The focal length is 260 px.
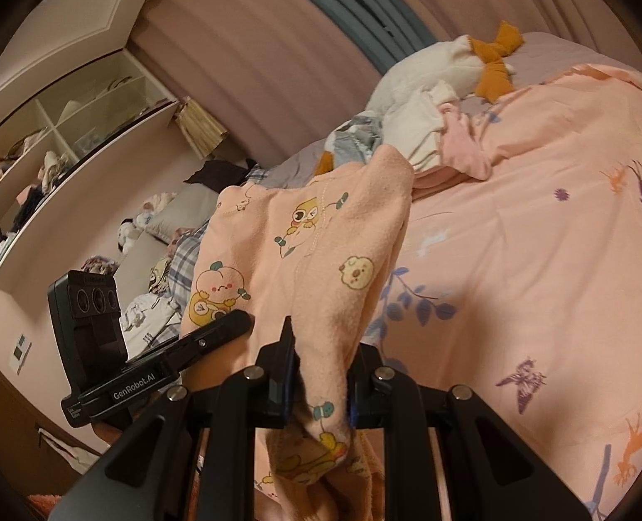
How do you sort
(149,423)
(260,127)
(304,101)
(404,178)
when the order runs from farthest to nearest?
(260,127), (304,101), (404,178), (149,423)

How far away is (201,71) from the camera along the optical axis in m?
1.182

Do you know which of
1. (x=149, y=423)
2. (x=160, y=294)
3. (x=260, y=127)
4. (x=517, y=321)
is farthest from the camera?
(x=260, y=127)

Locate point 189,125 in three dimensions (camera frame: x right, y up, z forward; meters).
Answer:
(-0.896, 0.922, 1.392)

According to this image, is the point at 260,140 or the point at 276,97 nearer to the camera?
the point at 276,97

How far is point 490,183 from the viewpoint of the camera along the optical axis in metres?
0.376

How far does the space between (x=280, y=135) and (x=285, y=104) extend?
0.225m

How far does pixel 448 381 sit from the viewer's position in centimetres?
24.5

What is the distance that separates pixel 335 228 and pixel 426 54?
0.858 m

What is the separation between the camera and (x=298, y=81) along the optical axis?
1164mm

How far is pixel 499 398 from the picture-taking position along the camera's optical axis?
0.184m

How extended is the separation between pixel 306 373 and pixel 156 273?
112.1 centimetres

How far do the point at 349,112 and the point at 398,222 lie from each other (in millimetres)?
1393

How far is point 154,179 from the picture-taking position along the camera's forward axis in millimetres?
1355

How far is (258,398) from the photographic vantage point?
0.072 meters

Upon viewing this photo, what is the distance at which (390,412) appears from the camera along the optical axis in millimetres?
63

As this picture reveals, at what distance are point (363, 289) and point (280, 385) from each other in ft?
0.148

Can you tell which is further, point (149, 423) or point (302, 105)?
point (302, 105)

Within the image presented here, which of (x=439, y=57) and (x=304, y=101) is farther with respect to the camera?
(x=304, y=101)

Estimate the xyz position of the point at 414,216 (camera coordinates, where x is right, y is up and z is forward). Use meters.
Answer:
(0.190, 0.089, 0.491)

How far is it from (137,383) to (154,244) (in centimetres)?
131.4

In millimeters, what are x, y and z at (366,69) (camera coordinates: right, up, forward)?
(230, 961, 1006)

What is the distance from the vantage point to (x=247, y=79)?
3.972 ft
